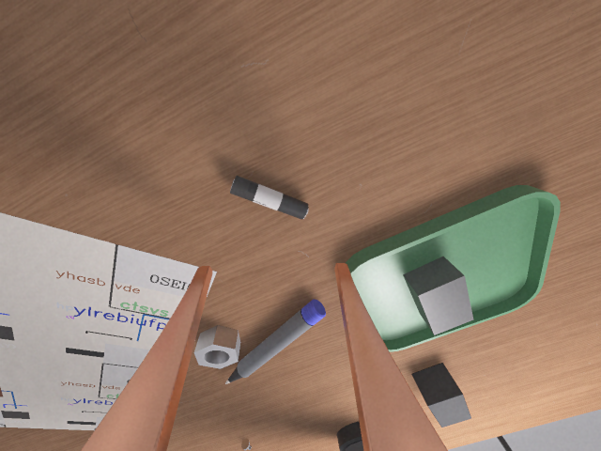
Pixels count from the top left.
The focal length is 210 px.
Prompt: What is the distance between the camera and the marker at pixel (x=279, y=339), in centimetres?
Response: Approx. 17.7 cm

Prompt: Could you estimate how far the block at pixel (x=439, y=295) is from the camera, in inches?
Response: Approx. 6.0 in

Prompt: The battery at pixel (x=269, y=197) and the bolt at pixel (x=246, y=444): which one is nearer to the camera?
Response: The battery

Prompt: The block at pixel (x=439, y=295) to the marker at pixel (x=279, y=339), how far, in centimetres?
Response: Approx. 12.9 cm

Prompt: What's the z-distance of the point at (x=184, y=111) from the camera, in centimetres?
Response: Approx. 10.0 cm

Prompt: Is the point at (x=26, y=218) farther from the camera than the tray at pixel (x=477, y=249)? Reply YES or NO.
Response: NO

